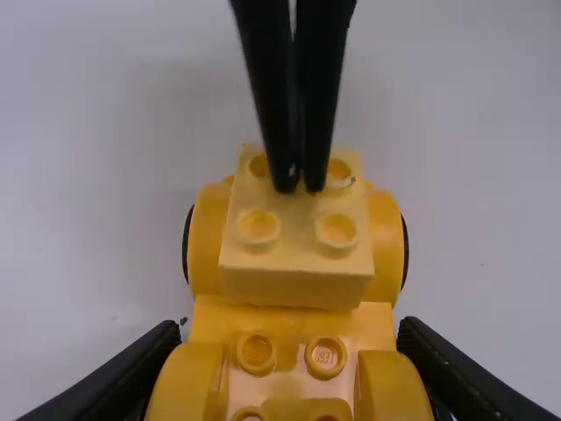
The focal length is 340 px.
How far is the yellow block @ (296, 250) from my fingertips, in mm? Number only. 35
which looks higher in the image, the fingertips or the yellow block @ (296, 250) the yellow block @ (296, 250)
